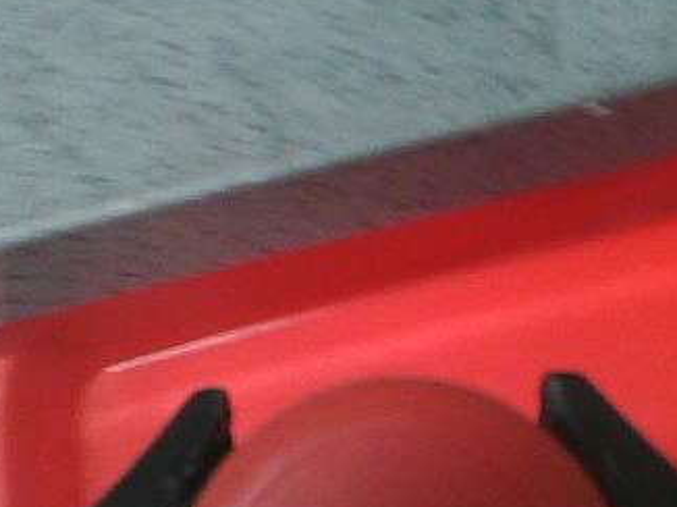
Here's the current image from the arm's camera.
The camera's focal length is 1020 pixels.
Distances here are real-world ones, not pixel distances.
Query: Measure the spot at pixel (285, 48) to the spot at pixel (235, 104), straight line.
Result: It's about 0.019m.
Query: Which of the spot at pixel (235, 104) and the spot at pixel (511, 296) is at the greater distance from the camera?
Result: I think the spot at pixel (511, 296).
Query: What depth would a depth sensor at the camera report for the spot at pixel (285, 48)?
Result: Close to 0.242m.
